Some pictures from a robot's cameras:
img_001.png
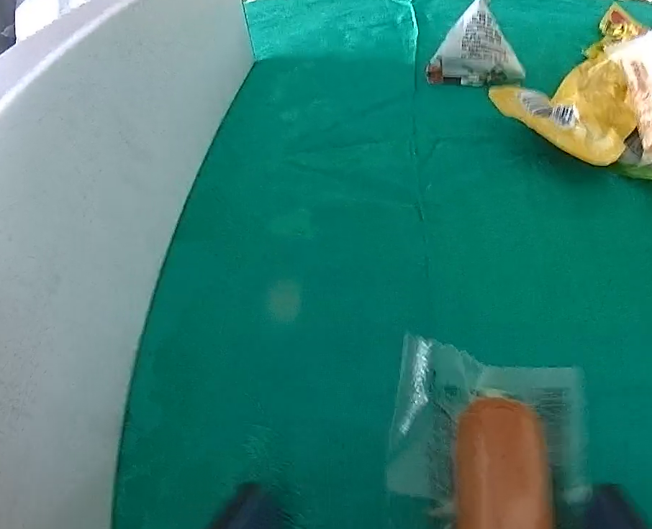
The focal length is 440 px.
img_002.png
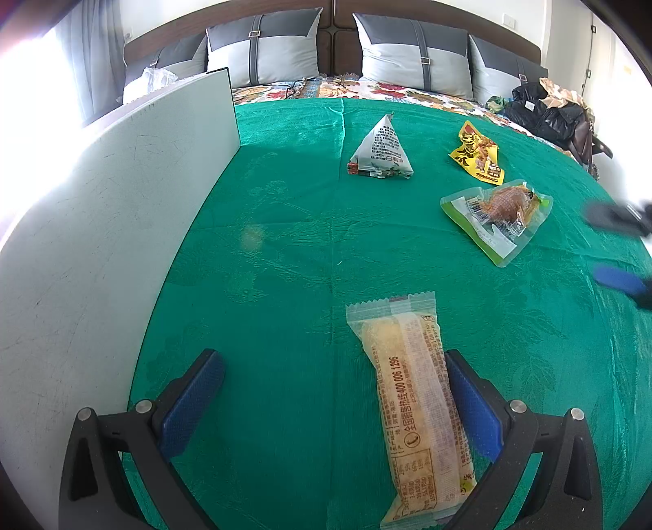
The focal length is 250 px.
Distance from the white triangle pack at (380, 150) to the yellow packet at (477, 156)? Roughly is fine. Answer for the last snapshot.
I'd say 0.14 m.
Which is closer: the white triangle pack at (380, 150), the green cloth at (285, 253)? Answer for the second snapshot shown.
The nearer one is the green cloth.
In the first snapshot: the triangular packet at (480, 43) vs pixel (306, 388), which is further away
The triangular packet at (480, 43) is further.
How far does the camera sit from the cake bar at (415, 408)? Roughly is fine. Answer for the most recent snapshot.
It's about 0.08 m away.
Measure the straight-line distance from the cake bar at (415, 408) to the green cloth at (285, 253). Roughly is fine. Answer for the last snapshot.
Just about 0.11 m.
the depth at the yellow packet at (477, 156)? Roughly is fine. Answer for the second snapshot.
The depth is 0.23 m.
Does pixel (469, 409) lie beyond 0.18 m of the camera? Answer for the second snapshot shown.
No.
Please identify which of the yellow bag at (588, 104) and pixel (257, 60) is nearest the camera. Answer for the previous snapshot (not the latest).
The yellow bag at (588, 104), it seems.
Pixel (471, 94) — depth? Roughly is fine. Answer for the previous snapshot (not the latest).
Looks like 0.24 m.
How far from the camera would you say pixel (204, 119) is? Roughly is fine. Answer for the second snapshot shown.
0.16 m.
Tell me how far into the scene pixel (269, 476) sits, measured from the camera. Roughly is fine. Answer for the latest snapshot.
About 0.08 m.
